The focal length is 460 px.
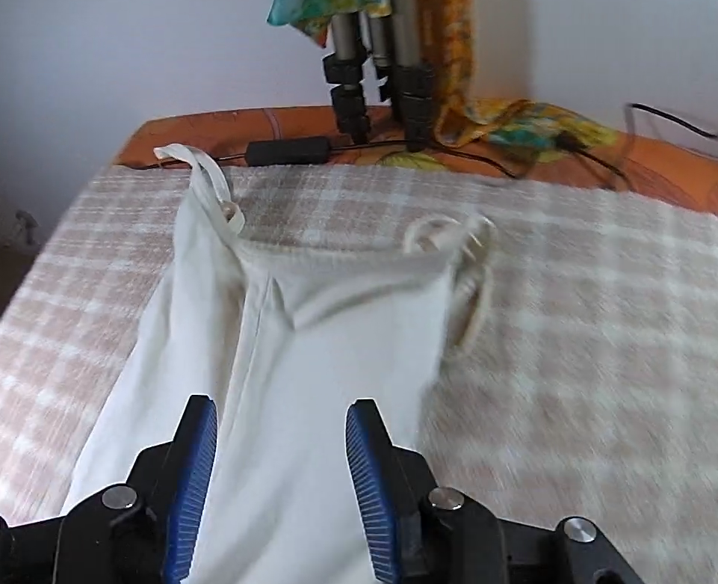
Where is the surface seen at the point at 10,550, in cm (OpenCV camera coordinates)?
(-5.8, 4.7, 5.4)

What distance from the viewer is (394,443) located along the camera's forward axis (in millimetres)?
218

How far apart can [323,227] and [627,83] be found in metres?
0.268

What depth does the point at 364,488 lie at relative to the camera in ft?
0.321

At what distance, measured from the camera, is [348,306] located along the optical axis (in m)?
0.266

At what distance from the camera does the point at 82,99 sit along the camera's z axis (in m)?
0.439

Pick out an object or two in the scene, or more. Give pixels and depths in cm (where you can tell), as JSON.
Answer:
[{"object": "garment", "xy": [273, 346], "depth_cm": 25.9}, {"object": "blanket", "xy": [610, 346], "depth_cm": 23.1}, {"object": "black adapter", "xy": [288, 149], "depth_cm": 35.0}, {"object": "tripod", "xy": [378, 69], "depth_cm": 30.1}, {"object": "orange sheet", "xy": [711, 182]}]

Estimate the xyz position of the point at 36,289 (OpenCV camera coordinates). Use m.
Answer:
(-0.274, -0.002, 0.326)

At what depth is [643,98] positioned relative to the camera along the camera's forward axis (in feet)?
0.962

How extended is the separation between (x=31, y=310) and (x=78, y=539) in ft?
1.120

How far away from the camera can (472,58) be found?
11.07 inches

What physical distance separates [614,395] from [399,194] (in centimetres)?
19.1

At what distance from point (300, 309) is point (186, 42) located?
11.11 inches

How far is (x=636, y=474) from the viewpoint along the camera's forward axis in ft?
0.625

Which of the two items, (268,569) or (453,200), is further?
(453,200)

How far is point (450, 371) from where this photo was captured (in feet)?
0.780

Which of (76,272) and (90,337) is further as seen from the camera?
(76,272)
